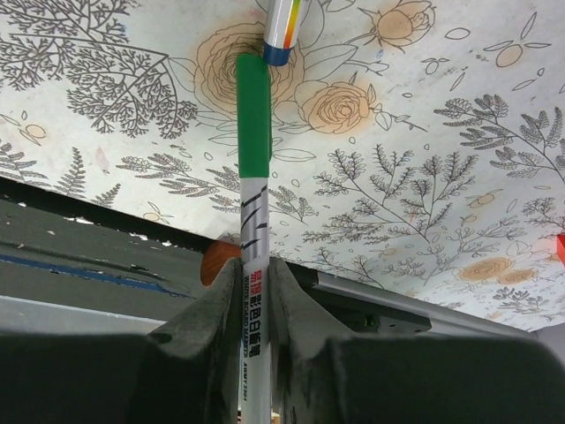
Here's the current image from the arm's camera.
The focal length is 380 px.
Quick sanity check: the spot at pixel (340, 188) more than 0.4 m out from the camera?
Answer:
Nope.
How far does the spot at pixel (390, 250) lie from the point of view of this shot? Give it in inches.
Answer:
10.5 in.
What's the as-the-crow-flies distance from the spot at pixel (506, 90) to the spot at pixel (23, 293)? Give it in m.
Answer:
0.315 m.
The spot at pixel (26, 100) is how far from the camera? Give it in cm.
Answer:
13.8 cm.
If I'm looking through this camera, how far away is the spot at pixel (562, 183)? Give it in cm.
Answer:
22.0 cm.
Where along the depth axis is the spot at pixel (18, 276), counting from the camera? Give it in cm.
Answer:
24.1 cm.
